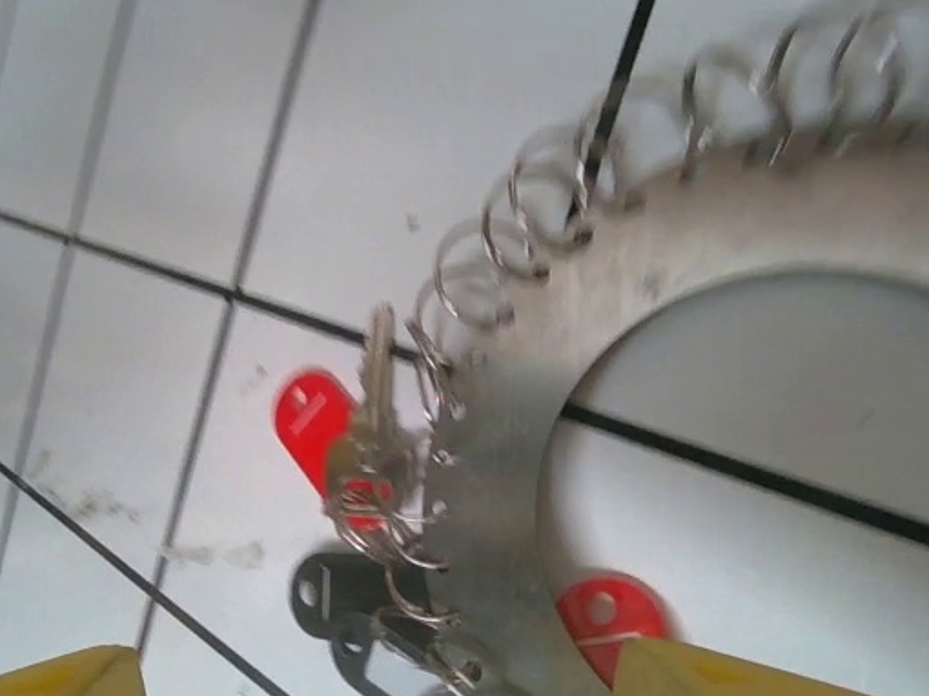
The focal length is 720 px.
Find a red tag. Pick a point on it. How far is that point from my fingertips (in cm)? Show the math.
Where the fingertips would meet: at (377, 679), depth ~ 9.3 cm
Red tag: at (607, 611), depth ~ 14.5 cm
Forward = object depth - fingertip depth = 14.5 - 9.3 = 5.2 cm
Right of the fingertips ~ 4.8 cm
Down from the fingertips ~ 0.5 cm
Distance = sqrt(forward**2 + right**2 + down**2) = sqrt(5.2**2 + 4.8**2 + 0.5**2) = 7.1 cm
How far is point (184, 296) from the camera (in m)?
0.234
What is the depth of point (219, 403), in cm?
22.0
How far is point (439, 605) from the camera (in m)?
0.167
